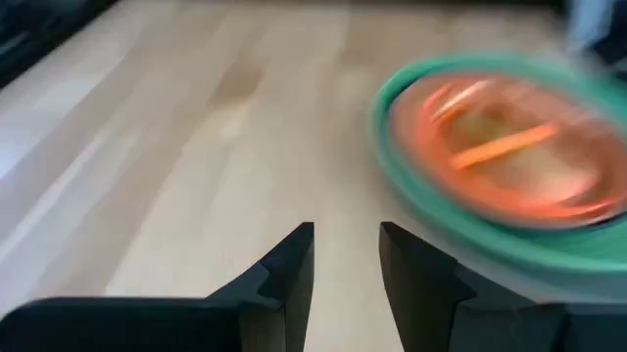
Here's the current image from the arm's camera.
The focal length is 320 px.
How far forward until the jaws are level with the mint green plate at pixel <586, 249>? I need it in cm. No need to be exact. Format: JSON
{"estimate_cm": 8}
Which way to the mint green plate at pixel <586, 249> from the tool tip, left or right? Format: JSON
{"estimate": "right"}
